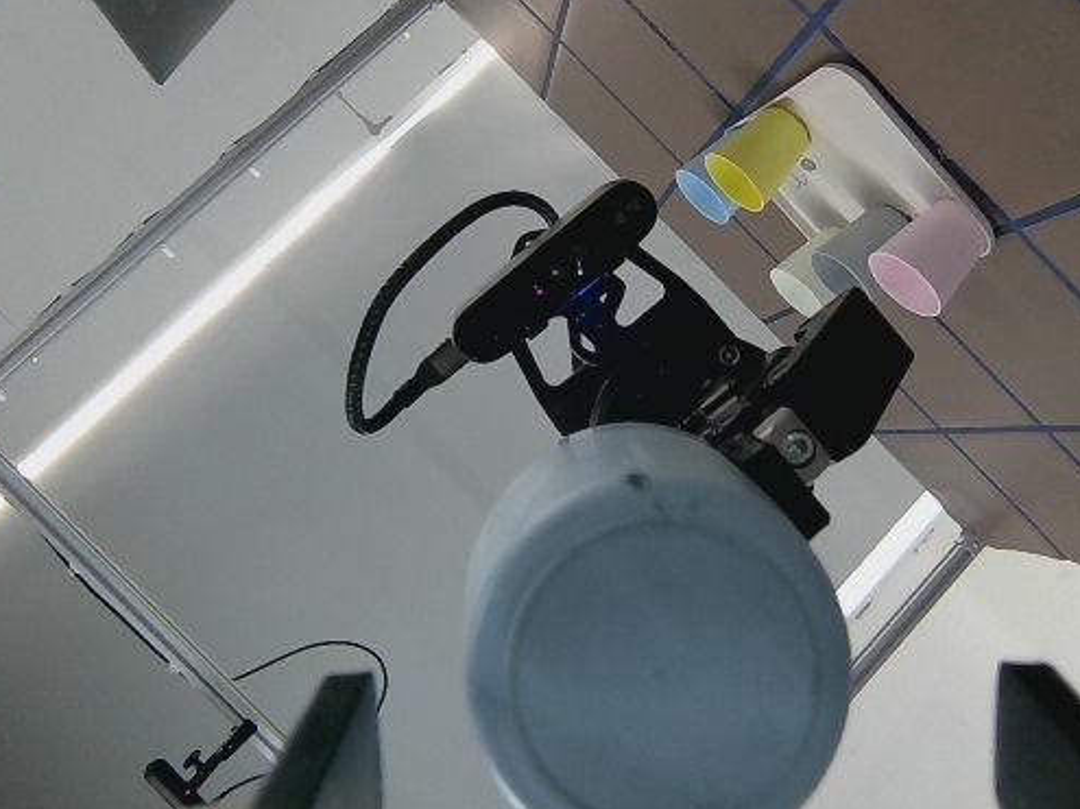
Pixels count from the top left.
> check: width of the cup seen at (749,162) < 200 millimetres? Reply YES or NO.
YES
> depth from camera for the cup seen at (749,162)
979 millimetres
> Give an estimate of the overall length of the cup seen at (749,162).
103 millimetres
